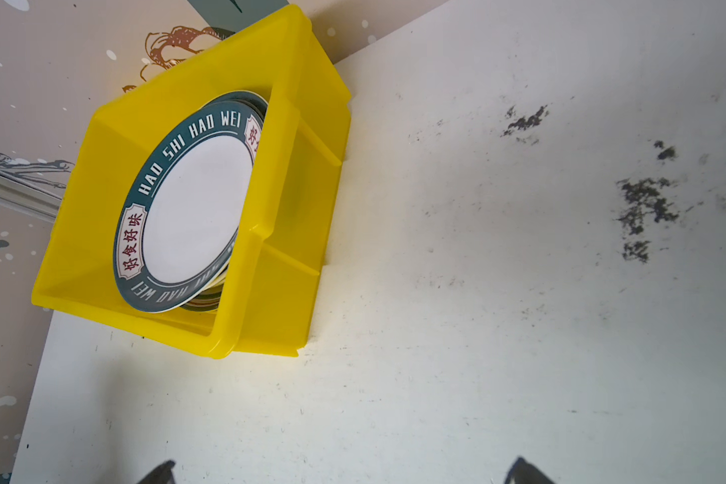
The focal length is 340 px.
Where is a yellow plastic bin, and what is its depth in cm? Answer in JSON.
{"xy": [274, 327], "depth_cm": 25.1}
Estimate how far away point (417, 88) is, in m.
0.292
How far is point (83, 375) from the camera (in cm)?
48.9
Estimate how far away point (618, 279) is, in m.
0.187
